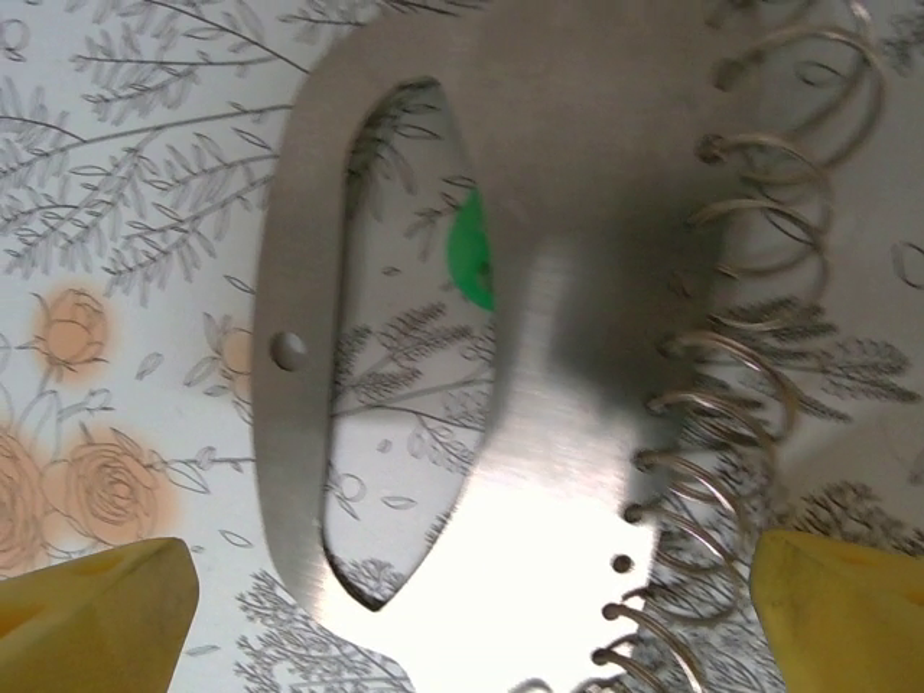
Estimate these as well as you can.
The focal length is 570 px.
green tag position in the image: (469, 250)
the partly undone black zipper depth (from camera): not visible
